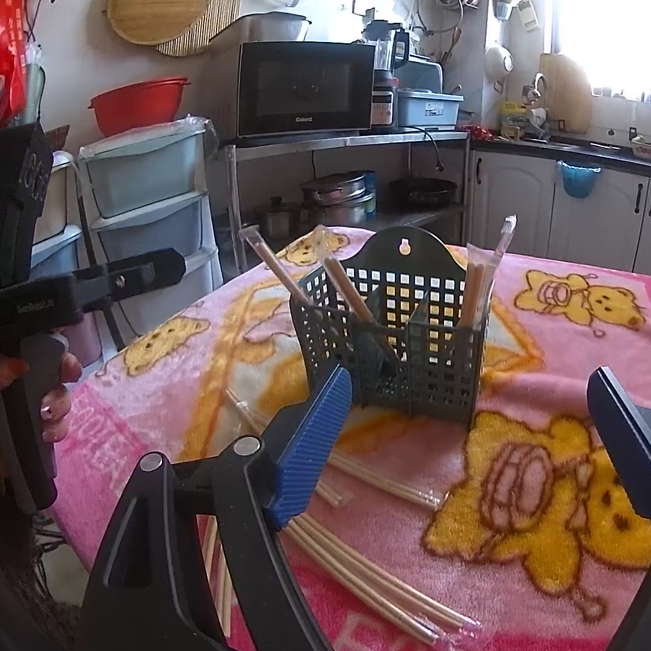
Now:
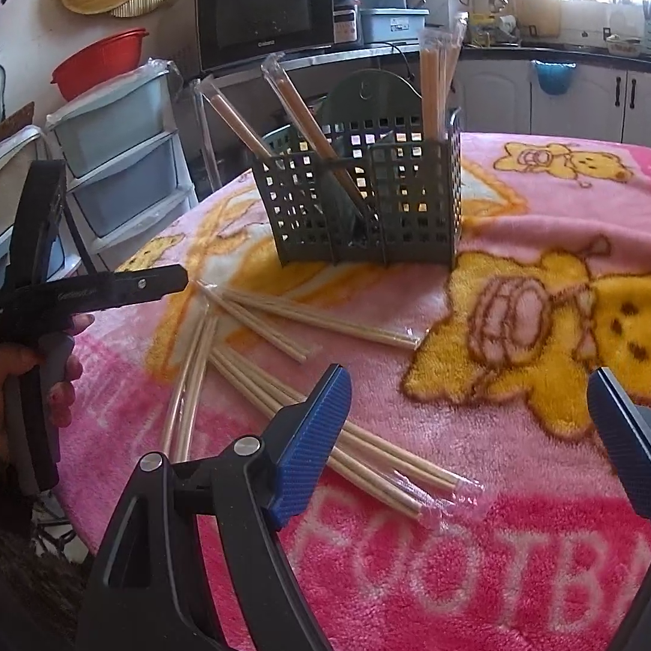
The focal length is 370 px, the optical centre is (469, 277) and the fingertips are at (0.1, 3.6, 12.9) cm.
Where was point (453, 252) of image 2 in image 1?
[472, 413]
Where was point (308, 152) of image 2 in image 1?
[346, 313]
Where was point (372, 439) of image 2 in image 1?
[397, 583]
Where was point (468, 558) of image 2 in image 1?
out of view
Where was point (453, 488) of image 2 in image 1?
[460, 625]
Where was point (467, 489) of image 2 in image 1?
[471, 627]
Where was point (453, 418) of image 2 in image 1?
[464, 572]
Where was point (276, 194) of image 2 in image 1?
[311, 335]
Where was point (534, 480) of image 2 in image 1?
[522, 623]
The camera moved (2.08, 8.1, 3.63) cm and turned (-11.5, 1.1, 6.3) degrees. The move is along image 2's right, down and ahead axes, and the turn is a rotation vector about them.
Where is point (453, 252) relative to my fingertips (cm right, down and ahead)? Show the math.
In image 1: (472, 413)
Lens distortion: too large to triangulate
Depth ≈ 30.5 cm
Right of the camera = (x − centre x) × depth / focal length = (453 − 469) × 30.5 / 370 = -1.3 cm
Down from the camera = (y − centre y) × depth / focal length = (252 − 277) × 30.5 / 370 = -2.1 cm
From the fingertips = (right, down, depth) − fingertips = (-1.3, -2.1, 30.5) − (0.1, 3.6, 12.9) = (-1.4, -5.7, 17.6) cm
Between the fingers? no
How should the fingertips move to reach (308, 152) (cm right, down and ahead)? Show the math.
In image 1: (346, 313)
Lens distortion: too large to triangulate
Depth ≈ 26.1 cm
Right of the camera ≈ -12.8 cm
Down from the camera ≈ -9.9 cm
From the fingertips = (right, down, depth) − fingertips = (-12.8, -9.9, 26.1) − (0.1, 3.6, 12.9) = (-12.9, -13.5, 13.2) cm
Between the fingers? no
